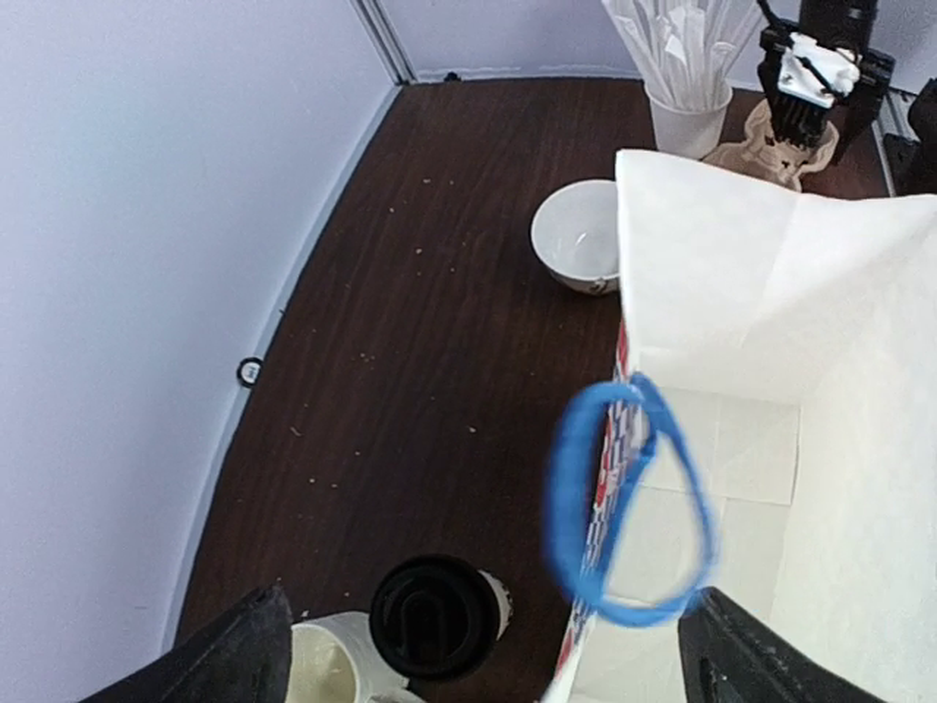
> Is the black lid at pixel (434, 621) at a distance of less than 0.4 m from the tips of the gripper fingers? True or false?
true
